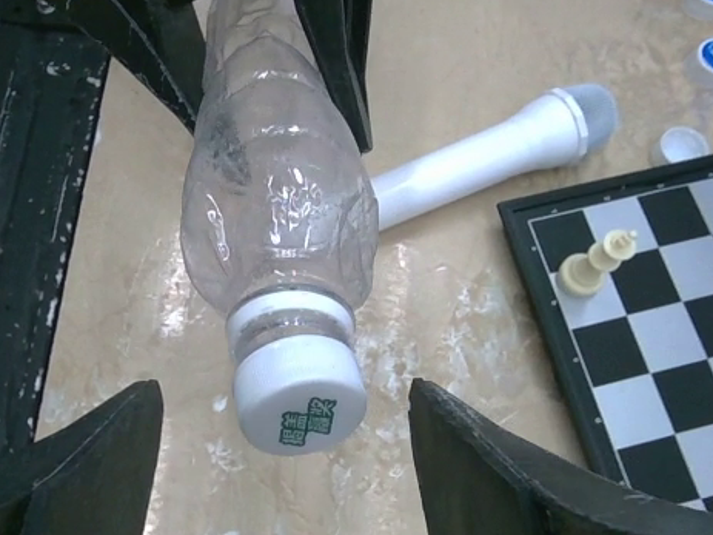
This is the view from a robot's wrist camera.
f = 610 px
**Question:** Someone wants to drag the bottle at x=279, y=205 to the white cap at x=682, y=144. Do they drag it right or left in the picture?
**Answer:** right

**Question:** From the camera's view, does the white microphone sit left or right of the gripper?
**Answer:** right

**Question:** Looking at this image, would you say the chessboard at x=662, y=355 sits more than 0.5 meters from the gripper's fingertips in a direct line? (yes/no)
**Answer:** no

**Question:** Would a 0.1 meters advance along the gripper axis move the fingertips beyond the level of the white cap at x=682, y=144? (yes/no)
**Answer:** no

